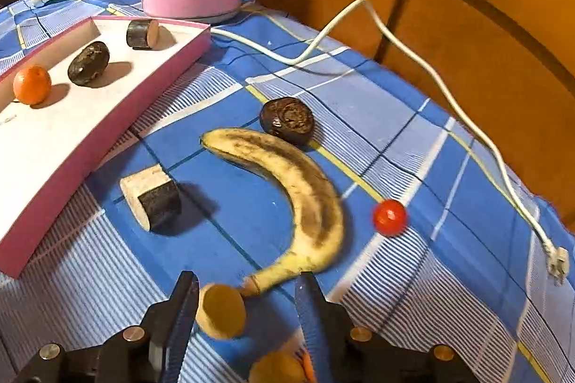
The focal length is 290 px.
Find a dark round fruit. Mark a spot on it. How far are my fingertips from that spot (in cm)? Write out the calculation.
Where the fingertips would meet: pixel (249, 281), depth ≈ 12.9 cm
Dark round fruit: pixel (287, 120), depth ≈ 21.1 cm
Ahead = object depth − fingertip depth = 21.1 − 12.9 = 8.2 cm
Right of the fingertips ≈ 3.0 cm
Down from the fingertips ≈ -9.7 cm
Total distance = √(ahead² + right² + down²) = √(8.2² + 3.0² + (-9.7)²) = 13.1 cm
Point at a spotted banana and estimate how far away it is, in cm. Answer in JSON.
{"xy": [299, 197], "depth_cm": 17.3}
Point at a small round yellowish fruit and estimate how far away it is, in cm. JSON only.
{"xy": [222, 310], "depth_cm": 13.1}
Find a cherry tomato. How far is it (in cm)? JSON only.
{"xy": [390, 217], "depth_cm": 17.8}
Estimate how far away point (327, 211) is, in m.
0.168
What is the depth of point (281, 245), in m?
0.176
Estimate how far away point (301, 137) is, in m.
0.211
